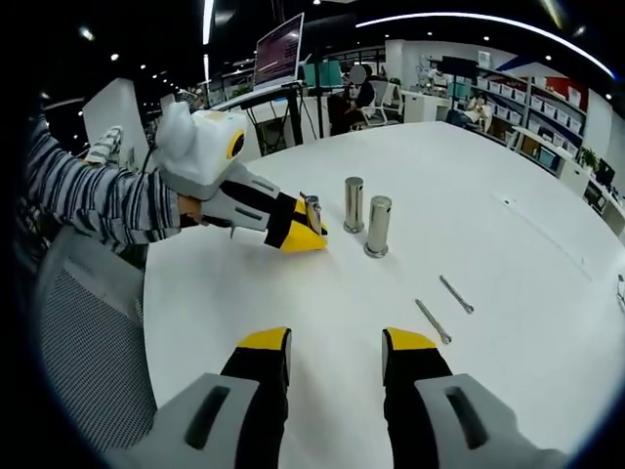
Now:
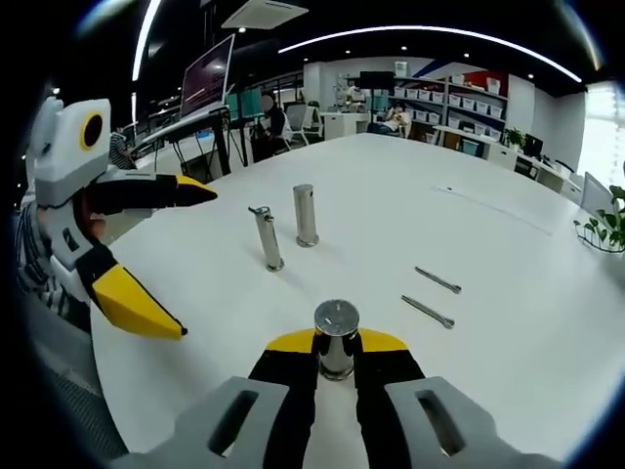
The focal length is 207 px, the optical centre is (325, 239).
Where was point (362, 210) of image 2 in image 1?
[413, 207]
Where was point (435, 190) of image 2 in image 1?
[491, 200]
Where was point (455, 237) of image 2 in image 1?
[491, 257]
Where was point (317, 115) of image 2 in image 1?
[398, 93]
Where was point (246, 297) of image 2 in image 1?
[287, 267]
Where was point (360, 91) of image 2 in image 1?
[442, 76]
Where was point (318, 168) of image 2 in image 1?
[385, 154]
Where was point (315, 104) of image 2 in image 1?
[397, 81]
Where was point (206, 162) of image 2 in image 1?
[280, 125]
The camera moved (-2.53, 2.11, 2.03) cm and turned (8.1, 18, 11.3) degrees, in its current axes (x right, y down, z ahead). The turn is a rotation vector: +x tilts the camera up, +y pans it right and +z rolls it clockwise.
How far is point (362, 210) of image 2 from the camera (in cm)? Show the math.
In image 1: (413, 207)
Lens distortion: too large to triangulate
Depth ≈ 28.5 cm
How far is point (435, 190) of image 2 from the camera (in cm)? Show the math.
In image 1: (491, 200)
Lens distortion: too large to triangulate
Depth ≈ 35.1 cm
